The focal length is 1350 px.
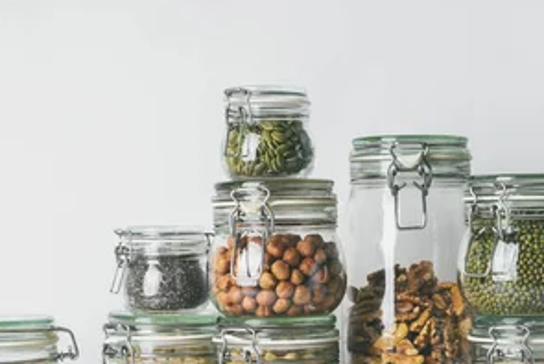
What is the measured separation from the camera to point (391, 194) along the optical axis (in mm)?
1416

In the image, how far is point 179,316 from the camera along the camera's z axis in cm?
141

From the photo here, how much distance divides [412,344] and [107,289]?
0.42 m

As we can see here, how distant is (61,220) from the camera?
162 cm

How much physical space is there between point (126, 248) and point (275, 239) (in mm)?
190

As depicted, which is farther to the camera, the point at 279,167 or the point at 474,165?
the point at 474,165

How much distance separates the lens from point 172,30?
5.34ft

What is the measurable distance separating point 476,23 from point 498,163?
17 cm

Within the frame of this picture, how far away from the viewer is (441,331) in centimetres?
138

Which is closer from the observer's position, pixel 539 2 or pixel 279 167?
pixel 279 167

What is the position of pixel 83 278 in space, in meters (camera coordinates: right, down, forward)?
(-0.23, 0.11, 1.61)

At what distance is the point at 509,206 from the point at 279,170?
9.2 inches

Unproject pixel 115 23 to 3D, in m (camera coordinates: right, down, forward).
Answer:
(-0.19, -0.19, 1.63)

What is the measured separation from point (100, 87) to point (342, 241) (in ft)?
1.14

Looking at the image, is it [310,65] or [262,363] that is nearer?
[262,363]

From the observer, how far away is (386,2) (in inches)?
64.4

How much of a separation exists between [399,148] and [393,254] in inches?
4.3

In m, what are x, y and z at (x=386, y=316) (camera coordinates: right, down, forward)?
(0.12, 0.14, 1.39)

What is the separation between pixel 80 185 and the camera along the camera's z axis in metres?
1.62

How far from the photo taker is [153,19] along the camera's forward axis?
64.2 inches

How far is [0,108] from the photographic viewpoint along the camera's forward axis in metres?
1.62
